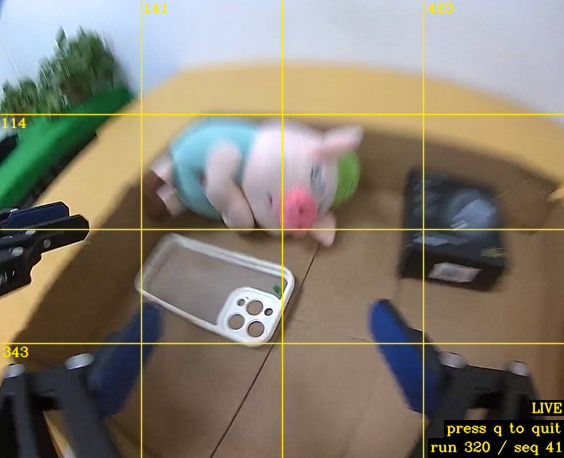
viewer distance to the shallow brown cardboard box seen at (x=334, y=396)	17.1 cm
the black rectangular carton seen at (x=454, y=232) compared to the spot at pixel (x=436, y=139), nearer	the black rectangular carton seen at (x=454, y=232)
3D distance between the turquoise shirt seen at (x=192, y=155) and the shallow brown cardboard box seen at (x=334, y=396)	23.3 cm
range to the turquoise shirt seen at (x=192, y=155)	23.3 cm
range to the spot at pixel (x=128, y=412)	16.9 cm
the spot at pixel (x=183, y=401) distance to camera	17.8 cm
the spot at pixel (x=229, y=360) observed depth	19.9 cm
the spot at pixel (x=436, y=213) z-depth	20.4 cm
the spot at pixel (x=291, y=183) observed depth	21.8 cm
